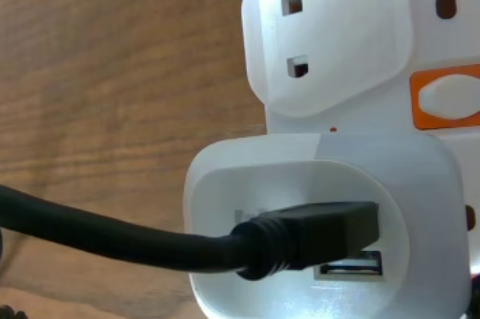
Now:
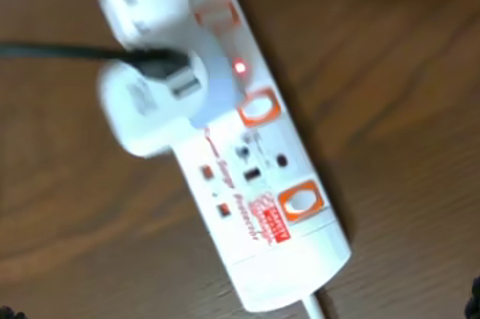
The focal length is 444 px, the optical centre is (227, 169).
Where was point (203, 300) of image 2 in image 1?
out of view
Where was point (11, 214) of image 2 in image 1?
[45, 239]
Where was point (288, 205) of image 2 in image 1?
out of view
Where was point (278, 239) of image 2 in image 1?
out of view
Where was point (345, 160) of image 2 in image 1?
out of view
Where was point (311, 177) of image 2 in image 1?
out of view
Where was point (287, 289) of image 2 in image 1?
out of view
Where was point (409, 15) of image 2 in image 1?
out of view
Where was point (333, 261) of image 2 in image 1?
out of view
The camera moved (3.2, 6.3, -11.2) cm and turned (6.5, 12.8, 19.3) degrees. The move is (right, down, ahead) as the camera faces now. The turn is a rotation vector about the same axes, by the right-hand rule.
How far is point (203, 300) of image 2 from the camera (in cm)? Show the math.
Match in image 1: out of view, so can't triangulate
Estimated depth ≈ 27.3 cm
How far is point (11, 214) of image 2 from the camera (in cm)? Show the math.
Match in image 1: (45, 239)
Lens distortion: small
With the camera's turn undone = (45, 239) rotated by (-6.5, -12.8, -19.3) degrees = (-42, 388)
Disparity in y = 388 − 214 = 174 px
Pixels from centre = 388 − 169 = 219 px
Depth = (focal length × move down − pixels from centre × move ahead) ÷ disparity = (444 × 6.3 − 219 × (-11.2)) ÷ 174 = (2797.2 − (-2452.8)) ÷ 174 = 5250 ÷ 174 = 30.2 cm
